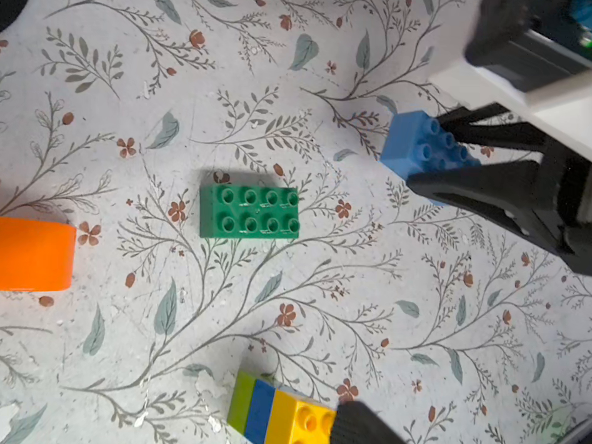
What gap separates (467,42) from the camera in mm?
189

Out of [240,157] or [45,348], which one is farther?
[240,157]

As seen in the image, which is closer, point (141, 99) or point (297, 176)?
point (141, 99)

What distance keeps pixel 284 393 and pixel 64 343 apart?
0.125 metres

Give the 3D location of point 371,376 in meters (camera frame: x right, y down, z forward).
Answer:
(0.049, 0.105, 0.346)

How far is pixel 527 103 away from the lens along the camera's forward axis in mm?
197

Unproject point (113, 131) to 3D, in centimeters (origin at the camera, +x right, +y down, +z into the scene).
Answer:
(-10.8, -5.1, 23.1)

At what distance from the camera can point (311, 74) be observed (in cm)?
32.4

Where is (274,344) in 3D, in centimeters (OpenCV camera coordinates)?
(-1.8, 7.6, 29.6)

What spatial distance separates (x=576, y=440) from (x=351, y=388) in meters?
0.281

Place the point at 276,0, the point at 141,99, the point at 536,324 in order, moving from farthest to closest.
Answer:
the point at 536,324
the point at 276,0
the point at 141,99

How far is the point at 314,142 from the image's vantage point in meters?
0.323

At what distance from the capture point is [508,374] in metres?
0.446

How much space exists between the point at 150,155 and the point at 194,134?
0.033m

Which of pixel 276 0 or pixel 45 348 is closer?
pixel 45 348

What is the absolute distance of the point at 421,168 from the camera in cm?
28.5

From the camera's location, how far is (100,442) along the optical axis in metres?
0.223

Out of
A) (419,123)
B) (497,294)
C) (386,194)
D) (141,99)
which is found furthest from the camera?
(497,294)

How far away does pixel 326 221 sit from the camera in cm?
32.7

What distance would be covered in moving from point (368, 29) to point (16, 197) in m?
0.295

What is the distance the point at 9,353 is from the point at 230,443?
14.7cm

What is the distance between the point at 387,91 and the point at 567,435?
13.76 inches

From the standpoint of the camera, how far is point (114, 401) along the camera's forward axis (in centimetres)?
22.9
